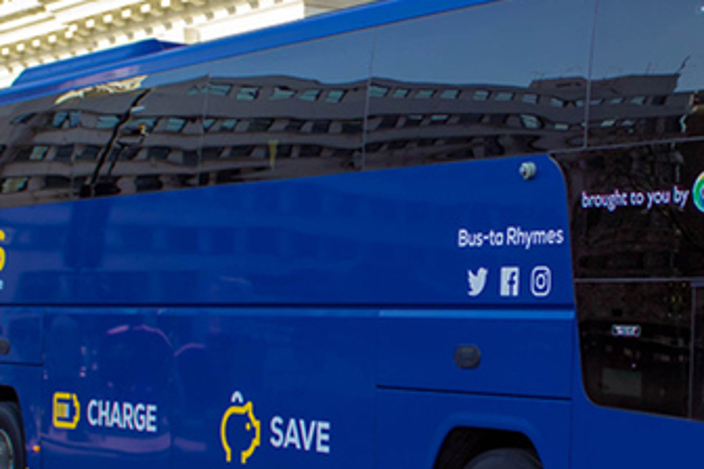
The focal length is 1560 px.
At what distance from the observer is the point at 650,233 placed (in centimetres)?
804

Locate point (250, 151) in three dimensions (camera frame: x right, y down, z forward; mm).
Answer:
(-727, -591, 11217)

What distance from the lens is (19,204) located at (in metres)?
14.1

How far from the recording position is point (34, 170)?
14.0 meters

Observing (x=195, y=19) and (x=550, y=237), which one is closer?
(x=550, y=237)

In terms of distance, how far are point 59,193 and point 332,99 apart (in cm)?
391

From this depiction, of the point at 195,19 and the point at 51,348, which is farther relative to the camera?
the point at 195,19

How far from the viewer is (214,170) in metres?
11.6

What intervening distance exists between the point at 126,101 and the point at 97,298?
1.64 meters

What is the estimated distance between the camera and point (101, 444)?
42.1 ft

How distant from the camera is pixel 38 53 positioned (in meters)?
26.6

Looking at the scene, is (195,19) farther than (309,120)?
Yes

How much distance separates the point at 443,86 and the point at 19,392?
247 inches

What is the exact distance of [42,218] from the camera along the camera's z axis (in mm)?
13737

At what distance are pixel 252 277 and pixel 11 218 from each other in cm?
396

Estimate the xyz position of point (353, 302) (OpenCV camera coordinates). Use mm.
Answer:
(7, 440, 10084)

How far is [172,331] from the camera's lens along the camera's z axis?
1196cm

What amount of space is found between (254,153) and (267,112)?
31cm

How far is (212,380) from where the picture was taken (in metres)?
11.5

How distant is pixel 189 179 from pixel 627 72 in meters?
4.46

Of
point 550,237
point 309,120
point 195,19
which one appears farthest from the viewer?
point 195,19

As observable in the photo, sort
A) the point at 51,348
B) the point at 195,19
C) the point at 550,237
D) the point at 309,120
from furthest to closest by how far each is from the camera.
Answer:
the point at 195,19
the point at 51,348
the point at 309,120
the point at 550,237

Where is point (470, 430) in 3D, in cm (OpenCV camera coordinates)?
(71, 117, 930)
